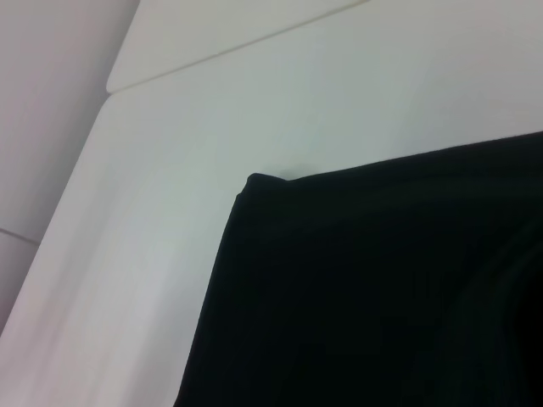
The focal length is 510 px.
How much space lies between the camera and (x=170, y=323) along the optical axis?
0.386 meters

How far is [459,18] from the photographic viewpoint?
31.0cm

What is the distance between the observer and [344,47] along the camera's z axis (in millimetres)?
376

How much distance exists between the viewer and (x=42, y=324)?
545 mm

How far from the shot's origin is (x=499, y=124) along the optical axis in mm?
262

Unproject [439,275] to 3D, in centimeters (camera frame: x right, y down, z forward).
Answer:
(7.8, 3.4, 24.8)

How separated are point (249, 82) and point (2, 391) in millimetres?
413

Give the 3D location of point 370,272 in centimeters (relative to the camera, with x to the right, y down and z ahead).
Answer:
(5.0, 3.6, 27.3)

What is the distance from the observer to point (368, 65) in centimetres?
35.0

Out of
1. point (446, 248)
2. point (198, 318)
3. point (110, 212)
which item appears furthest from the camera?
point (110, 212)

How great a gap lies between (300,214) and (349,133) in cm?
6.2

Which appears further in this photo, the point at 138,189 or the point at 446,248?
the point at 138,189

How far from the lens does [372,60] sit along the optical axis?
1.145 ft

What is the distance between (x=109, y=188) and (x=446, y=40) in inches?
15.54

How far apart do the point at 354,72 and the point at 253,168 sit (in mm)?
103

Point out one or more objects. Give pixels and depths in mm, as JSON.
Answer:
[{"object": "shirt", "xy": [382, 297], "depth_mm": 263}]

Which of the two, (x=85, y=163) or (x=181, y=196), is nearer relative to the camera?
(x=181, y=196)

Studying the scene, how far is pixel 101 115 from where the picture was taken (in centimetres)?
68.0
